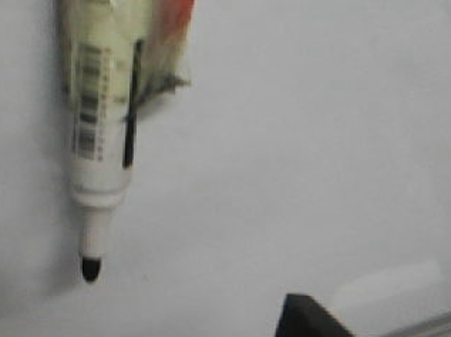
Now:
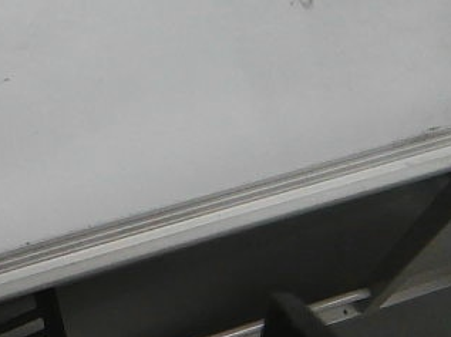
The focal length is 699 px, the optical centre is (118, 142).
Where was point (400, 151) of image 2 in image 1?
out of view
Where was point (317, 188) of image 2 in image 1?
out of view
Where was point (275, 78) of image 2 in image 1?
out of view
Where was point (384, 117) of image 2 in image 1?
out of view
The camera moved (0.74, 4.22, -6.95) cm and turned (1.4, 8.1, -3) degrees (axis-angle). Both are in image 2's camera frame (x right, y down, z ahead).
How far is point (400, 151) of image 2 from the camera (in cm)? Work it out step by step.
In image 1: out of view, so can't triangulate
Estimated depth: about 29.9 cm
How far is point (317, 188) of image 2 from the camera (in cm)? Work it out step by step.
In image 1: out of view, so can't triangulate
Estimated depth: about 29.3 cm
